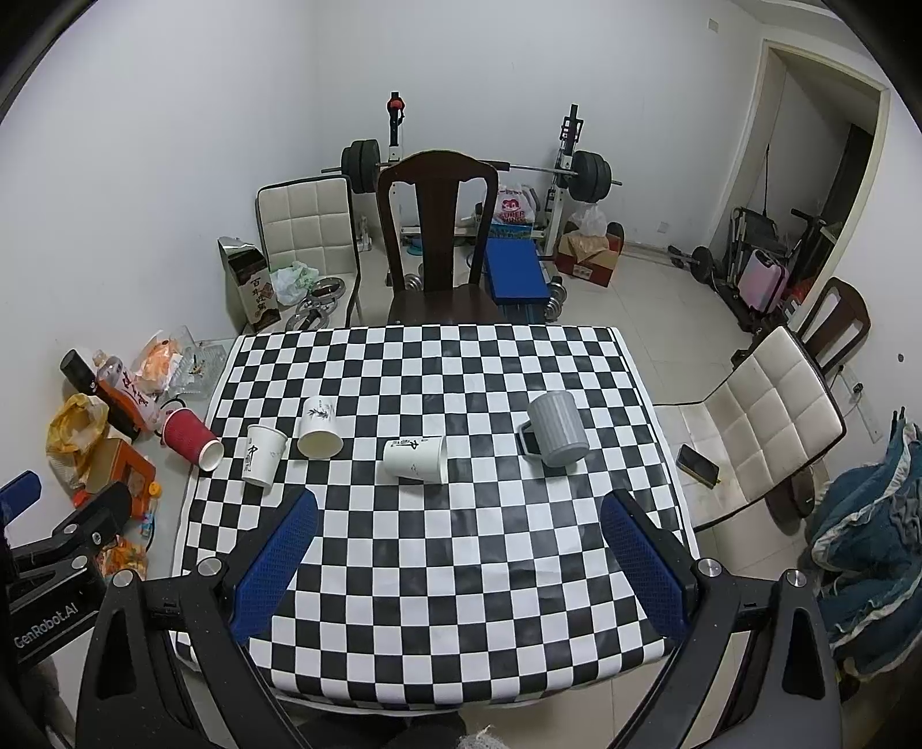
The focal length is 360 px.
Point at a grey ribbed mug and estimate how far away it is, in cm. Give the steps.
Position in the image: (555, 422)
Edges: (539, 396), (562, 466)
Size in pixels = √((562 − 539)² + (466 − 396)²) = 74 px
True size ≈ 11.6 cm
Depth = focal length × true size ÷ size in pixels = 360 × 11.6 ÷ 74 = 56.4 cm
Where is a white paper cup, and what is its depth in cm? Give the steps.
Position in the image: (420, 458)
Edges: (414, 437), (415, 478)
Size in pixels = √((415 − 414)² + (478 − 437)²) = 41 px
True size ≈ 5.9 cm
Depth = focal length × true size ÷ size in pixels = 360 × 5.9 ÷ 41 = 51.8 cm
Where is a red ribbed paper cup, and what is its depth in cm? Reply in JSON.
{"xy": [187, 435], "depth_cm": 47.4}
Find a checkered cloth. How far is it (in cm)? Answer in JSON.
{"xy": [484, 586], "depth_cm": 43.8}
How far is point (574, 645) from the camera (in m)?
0.38
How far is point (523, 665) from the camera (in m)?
0.37
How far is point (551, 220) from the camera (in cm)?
198.6
